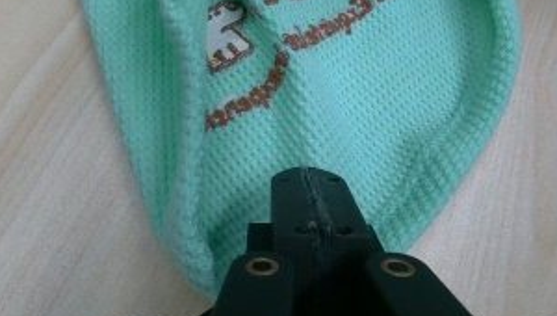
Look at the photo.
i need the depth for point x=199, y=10 4.2 in.
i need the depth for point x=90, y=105 4.6 in.
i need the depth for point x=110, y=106 4.5 in.
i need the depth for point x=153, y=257 4.1 in.
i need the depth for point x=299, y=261 3.0 in.
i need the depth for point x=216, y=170 3.7 in.
